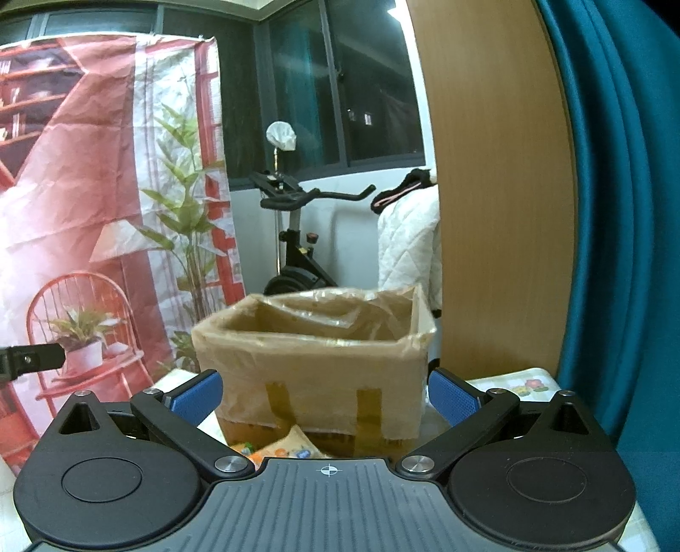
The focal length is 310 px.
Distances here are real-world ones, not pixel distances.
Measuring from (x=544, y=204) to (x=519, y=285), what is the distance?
0.185 m

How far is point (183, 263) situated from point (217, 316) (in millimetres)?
766

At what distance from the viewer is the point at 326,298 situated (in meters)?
0.533

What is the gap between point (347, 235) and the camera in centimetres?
158.0

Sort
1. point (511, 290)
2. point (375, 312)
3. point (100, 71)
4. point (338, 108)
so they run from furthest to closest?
point (338, 108) → point (100, 71) → point (511, 290) → point (375, 312)

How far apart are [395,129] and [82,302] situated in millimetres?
1521

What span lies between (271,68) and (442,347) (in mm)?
2001

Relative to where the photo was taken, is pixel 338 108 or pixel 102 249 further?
pixel 338 108

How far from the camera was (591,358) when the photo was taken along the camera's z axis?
0.475 metres

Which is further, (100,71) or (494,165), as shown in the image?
(100,71)

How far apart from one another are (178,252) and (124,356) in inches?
17.30

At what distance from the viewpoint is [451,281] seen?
69.9cm

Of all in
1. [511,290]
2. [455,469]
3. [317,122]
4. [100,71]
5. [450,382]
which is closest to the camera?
[455,469]

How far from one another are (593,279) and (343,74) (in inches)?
63.42

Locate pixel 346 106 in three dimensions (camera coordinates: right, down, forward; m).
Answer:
(0.110, -1.026, 1.505)

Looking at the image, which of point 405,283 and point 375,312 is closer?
point 375,312

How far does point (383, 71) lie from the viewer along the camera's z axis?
1.300 m

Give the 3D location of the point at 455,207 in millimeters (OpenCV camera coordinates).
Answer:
(282, -193, 637)

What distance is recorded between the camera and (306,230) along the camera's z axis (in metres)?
1.713

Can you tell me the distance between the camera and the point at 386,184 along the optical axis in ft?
4.401

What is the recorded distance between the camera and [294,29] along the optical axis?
5.004ft

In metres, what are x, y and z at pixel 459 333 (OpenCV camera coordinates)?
(0.324, 0.091, 0.725)

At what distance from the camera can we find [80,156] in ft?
2.399
